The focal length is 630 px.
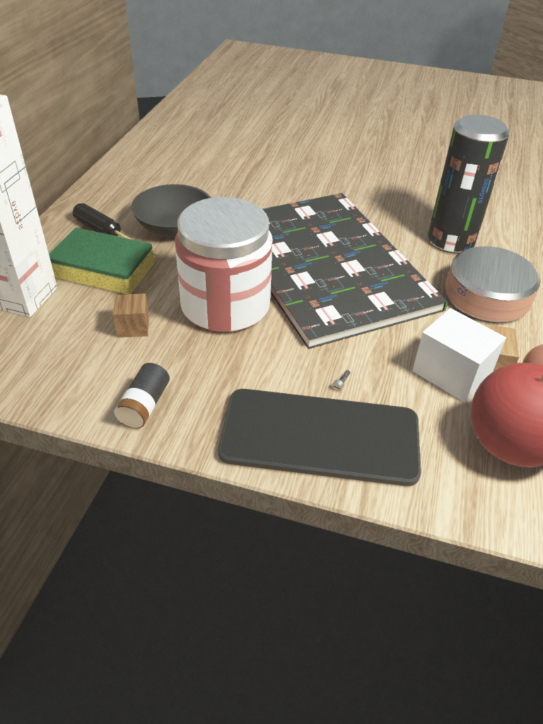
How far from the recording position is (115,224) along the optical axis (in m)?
0.674

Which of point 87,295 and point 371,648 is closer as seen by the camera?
point 87,295

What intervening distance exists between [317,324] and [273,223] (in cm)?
17.2

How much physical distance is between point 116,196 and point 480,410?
501 mm

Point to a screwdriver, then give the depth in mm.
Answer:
(98, 221), 678 mm

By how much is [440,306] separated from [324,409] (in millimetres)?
183

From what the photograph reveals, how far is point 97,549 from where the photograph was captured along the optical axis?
56.51 inches

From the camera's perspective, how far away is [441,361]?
0.524 m

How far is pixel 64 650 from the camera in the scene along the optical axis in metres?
1.277

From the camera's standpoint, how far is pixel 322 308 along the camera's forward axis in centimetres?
59.3

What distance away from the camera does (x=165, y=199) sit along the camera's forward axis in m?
0.717

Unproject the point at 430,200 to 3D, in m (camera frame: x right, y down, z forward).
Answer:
(0.193, -0.196, 0.764)

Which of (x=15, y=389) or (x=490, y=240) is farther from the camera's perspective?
(x=490, y=240)

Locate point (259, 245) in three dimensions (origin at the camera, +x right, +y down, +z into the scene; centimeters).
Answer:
(-1.0, -9.8, 53.2)

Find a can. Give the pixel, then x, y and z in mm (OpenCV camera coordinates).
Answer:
(492, 283), at (208, -73, 591)

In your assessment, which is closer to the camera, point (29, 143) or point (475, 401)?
point (475, 401)

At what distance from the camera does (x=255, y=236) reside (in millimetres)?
525

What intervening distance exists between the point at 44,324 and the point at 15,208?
0.109 metres

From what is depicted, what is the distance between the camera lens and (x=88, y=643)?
128.7 cm
